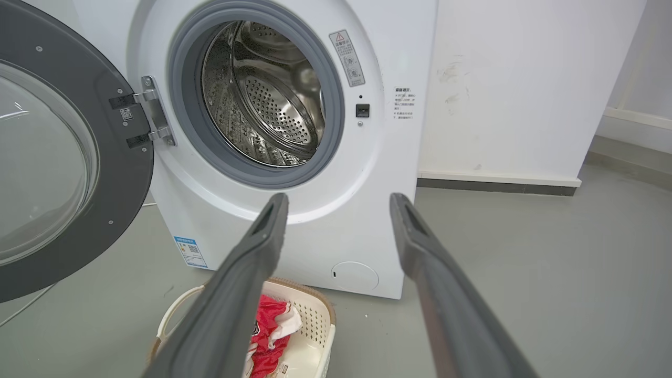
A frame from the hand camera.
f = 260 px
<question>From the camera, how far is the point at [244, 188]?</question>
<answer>572 mm</answer>
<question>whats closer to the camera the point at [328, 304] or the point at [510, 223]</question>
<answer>The point at [328, 304]</answer>
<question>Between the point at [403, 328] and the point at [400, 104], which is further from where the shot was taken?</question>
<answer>The point at [403, 328]</answer>
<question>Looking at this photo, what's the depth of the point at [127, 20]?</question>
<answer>425 mm</answer>
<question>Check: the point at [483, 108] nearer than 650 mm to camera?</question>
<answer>No</answer>
